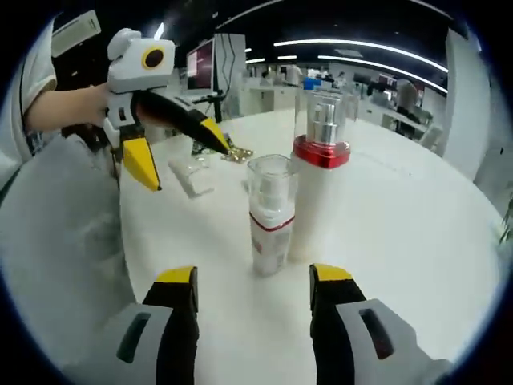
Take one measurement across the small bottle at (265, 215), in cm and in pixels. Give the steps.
Real size ≈ 3.2 cm
Edges: (249, 216), (294, 214)
Apparent size = √((294 - 249)² + (216 - 214)²) = 45 px
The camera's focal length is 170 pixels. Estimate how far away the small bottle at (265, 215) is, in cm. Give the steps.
Distance from the camera = focal length × real size / apparent size = 170 × 3.2 / 45 = 12.1 cm
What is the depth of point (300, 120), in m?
0.115
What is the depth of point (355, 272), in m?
0.157
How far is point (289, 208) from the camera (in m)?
0.113
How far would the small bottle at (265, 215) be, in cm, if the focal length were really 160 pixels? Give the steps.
Distance from the camera = focal length × real size / apparent size = 160 × 3.2 / 45 = 11.4 cm
